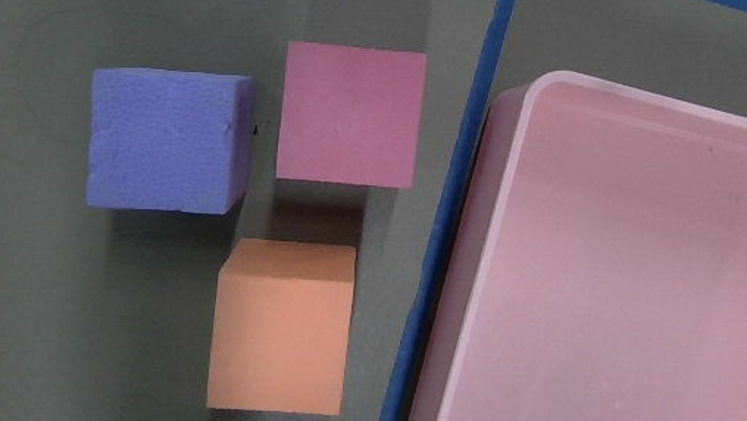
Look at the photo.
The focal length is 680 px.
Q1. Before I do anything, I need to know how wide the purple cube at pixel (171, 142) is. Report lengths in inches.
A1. 2.8

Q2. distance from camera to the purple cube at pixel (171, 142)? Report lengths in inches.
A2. 11.4

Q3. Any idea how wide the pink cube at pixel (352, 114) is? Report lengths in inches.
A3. 2.3

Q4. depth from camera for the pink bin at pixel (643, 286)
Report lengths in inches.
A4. 14.6

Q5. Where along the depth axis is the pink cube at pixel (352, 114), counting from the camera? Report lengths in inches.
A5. 11.6

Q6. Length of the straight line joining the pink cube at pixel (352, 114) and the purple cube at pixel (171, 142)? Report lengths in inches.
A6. 3.0

